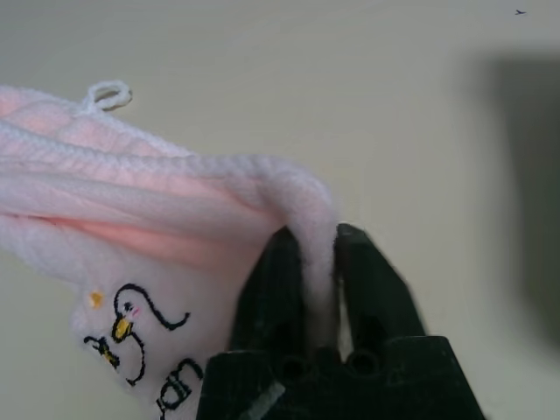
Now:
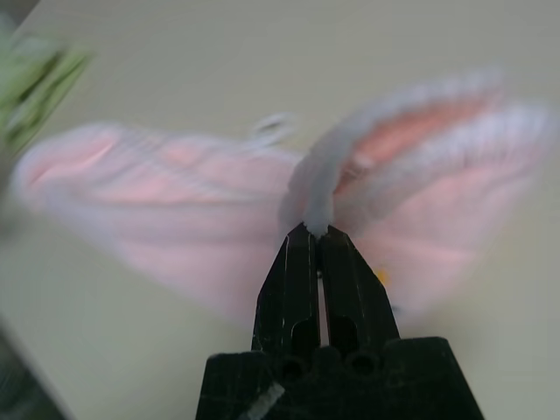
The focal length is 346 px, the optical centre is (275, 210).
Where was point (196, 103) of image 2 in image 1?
[54, 61]
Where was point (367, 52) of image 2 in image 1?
[253, 24]
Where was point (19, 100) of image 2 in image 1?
out of view
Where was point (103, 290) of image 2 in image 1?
out of view
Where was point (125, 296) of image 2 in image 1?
out of view
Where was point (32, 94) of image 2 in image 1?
out of view
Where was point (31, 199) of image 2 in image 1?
out of view
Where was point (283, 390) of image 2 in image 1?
on the gripper
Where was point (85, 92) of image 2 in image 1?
out of view
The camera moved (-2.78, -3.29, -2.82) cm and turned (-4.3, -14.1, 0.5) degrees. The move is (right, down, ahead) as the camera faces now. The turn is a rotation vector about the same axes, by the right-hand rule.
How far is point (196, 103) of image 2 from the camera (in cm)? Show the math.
Match in image 1: (54, 61)
Lens distortion: small
Corrected for the turn = (54, 61) rotated by (4.3, 14.1, -0.5) degrees = (153, 50)
Parallax in y = 50 − 103 = -53 px
Pixels from centre = 50 − 210 = -160 px
Depth = (focal length × move down − pixels from centre × move ahead) / parallax = (346 × (-3.29) − (-160) × (-2.82)) / (-53) = (-1138.34 − 451.2) / (-53) = -1589.54 / (-53) = 30.0 cm
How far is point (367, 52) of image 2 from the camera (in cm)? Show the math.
Match in image 1: (253, 24)
Lens distortion: small
Corrected for the turn = (253, 24) rotated by (4.3, 14.1, -0.5) degrees = (338, -14)
Parallax in y = -14 − 52 = -66 px
Pixels from centre = -14 − 210 = -224 px
Depth = (focal length × move down − pixels from centre × move ahead) / parallax = (346 × (-3.29) − (-224) × (-2.82)) / (-66) = (-1138.34 − 631.68) / (-66) = -1770.02 / (-66) = 26.8 cm
